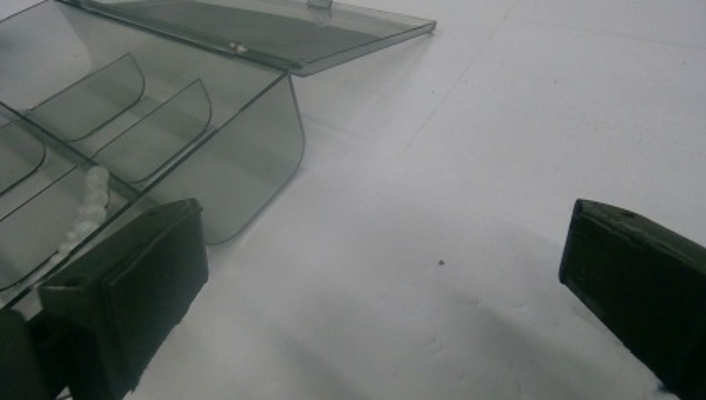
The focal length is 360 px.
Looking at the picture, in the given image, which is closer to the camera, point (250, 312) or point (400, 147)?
point (250, 312)

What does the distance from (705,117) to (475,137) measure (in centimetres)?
9.7

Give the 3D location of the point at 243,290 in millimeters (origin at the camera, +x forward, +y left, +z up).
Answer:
(126, 38, -32)

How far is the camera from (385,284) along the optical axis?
0.122 meters

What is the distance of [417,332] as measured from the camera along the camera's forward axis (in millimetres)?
111

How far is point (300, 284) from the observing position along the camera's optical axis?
12.6cm

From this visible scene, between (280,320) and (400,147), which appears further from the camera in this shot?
(400,147)

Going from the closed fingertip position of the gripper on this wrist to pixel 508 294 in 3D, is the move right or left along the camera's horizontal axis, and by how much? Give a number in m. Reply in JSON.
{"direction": "right", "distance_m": 0.041}

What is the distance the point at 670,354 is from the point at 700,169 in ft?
0.373

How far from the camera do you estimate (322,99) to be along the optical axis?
0.623 ft

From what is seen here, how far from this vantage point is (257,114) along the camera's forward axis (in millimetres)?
123

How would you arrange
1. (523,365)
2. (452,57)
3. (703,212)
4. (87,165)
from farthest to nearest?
(452,57) → (87,165) → (703,212) → (523,365)

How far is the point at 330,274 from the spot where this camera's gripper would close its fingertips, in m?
0.029

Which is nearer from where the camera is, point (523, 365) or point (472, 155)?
point (523, 365)

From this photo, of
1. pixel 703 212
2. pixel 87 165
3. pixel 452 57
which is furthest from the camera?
pixel 452 57

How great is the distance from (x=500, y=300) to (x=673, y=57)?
16.8 centimetres

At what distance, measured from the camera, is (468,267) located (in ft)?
0.402

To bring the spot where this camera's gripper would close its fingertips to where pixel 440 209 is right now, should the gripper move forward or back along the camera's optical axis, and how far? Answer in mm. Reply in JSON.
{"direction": "forward", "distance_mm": 26}

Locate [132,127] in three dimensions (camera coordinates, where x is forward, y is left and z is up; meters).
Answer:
(0.192, 0.118, 0.039)

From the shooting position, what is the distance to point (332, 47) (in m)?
0.220

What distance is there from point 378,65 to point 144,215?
0.161m

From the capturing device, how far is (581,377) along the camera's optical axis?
99 millimetres

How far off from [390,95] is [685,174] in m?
0.126

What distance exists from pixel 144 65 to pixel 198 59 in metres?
0.061

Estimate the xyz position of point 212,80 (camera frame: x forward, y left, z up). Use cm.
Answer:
(17.2, 6.7, 5.6)

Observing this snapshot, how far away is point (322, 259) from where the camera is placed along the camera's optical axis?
0.131 m

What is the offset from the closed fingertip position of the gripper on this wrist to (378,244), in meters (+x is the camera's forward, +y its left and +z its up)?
(0.020, -0.001, -0.010)
